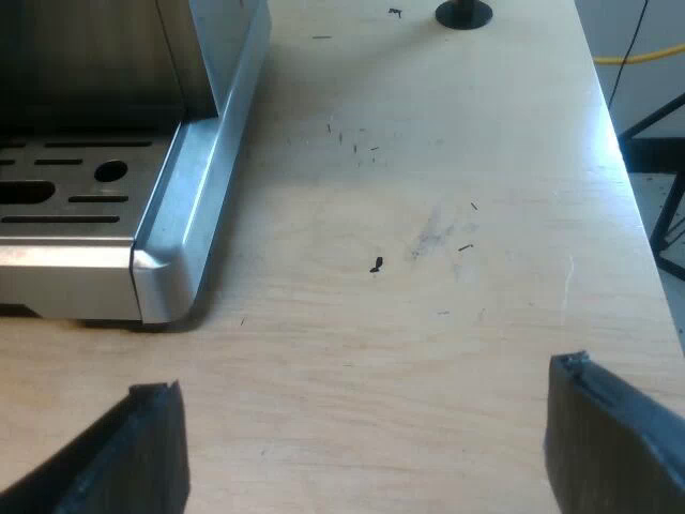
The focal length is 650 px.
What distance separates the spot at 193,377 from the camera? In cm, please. The camera is 35.3 centimetres from the spot at 193,377.
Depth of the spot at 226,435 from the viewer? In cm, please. It's roughly 33.0 centimetres from the lens.
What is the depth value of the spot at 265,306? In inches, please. That's 15.0 inches.
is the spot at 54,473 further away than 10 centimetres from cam no
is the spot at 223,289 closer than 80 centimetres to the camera yes
